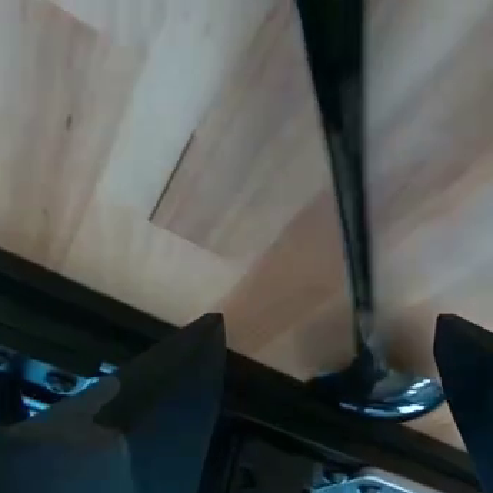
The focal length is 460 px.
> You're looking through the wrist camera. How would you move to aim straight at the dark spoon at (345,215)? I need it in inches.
right 0, up 1
